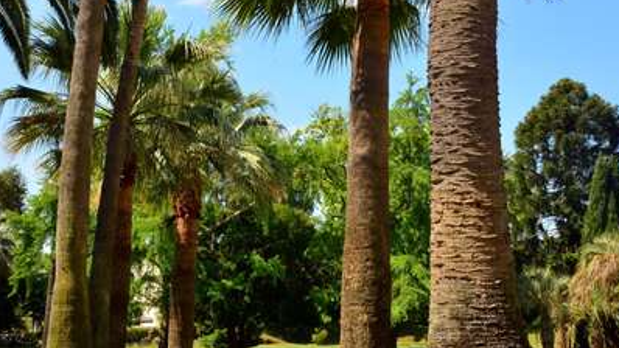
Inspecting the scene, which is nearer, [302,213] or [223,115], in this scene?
[223,115]

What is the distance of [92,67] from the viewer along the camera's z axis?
37.3ft

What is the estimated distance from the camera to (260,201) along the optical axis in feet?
83.7

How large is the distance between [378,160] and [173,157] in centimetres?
920

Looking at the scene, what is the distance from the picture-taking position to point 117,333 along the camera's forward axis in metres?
20.2

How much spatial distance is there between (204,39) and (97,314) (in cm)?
1000

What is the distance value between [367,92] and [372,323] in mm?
3392

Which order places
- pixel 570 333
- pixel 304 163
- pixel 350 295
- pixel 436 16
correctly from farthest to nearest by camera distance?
1. pixel 570 333
2. pixel 304 163
3. pixel 350 295
4. pixel 436 16

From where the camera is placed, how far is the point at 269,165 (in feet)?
79.5

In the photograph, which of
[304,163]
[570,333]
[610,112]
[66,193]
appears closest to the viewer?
[66,193]

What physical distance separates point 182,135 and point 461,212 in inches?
553

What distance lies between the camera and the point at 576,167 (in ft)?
199

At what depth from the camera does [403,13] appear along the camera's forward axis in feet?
53.6

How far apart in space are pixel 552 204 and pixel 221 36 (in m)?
40.9

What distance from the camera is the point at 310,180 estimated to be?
3849 cm

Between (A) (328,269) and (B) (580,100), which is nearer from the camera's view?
(A) (328,269)

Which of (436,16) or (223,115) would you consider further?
(223,115)

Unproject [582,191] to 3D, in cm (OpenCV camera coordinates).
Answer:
(1801, 117, 5977)

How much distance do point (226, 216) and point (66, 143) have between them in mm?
26565

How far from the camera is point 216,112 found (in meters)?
21.3

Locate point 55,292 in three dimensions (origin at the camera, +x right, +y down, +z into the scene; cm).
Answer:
(-300, 140, 1063)

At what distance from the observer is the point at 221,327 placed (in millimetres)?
39201

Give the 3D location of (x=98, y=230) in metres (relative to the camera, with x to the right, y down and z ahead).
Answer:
(-3.56, 0.96, 15.18)
